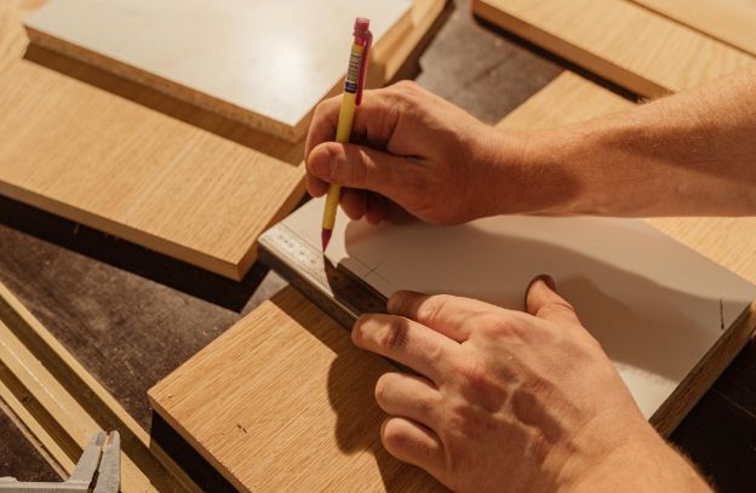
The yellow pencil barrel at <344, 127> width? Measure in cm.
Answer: 0.7 cm
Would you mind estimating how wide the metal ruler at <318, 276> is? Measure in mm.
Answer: 26 mm
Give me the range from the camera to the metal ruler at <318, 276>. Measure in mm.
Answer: 662 mm
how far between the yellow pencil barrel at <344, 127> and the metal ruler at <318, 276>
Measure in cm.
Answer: 9.4 cm
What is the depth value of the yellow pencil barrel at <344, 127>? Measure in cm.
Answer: 63.8 cm
